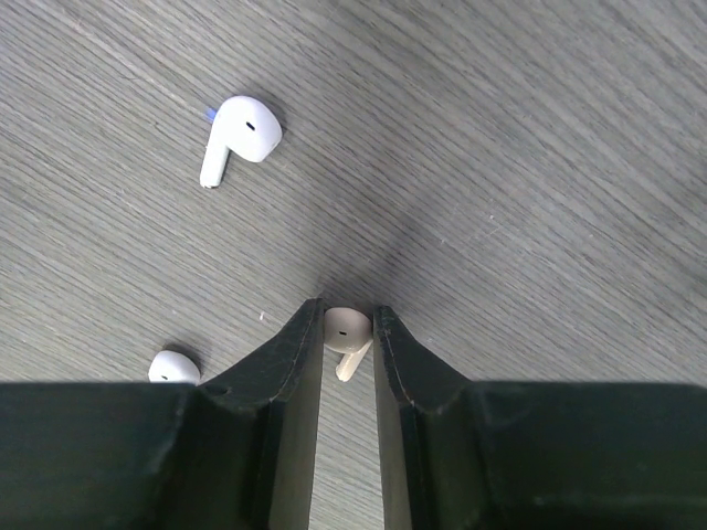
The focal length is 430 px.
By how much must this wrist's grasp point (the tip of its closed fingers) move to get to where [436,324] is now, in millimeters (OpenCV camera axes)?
(31, 3, 3)

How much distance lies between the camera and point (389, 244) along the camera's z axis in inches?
5.51

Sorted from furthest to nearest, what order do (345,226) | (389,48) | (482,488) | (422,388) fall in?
1. (345,226)
2. (389,48)
3. (422,388)
4. (482,488)

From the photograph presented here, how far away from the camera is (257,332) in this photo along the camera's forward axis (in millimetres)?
159

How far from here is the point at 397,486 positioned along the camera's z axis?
0.083 m

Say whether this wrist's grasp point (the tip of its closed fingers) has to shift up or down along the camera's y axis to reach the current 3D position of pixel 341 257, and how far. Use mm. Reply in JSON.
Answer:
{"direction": "up", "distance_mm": 20}

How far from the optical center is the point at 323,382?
0.168 metres

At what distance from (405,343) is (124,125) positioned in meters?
0.105

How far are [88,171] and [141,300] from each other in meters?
0.048

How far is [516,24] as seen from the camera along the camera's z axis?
0.362 feet

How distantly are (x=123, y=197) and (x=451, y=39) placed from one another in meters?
0.111

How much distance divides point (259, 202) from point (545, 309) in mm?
102

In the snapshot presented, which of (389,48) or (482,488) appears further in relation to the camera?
(389,48)

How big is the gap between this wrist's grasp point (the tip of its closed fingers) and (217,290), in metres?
0.047

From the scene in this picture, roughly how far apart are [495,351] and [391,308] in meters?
0.042

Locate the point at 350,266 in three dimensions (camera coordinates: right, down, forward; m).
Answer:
(-0.001, 0.001, 0.145)

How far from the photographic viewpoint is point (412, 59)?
0.380 ft

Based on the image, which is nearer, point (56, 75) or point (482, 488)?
point (482, 488)

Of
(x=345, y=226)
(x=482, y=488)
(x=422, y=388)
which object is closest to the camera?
(x=482, y=488)

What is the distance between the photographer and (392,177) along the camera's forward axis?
0.130 metres

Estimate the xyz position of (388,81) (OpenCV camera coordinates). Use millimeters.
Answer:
(9, -50, 119)

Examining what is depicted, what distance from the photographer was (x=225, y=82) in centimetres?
12.2

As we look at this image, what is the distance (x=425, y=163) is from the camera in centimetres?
12.8

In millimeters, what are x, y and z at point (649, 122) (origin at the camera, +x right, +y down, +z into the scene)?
(81, -39, 118)

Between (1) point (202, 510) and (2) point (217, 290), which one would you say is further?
(2) point (217, 290)

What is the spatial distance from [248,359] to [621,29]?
12.3 centimetres

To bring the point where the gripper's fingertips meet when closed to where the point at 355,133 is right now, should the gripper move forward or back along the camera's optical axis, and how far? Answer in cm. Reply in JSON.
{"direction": "back", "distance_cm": 2.4}
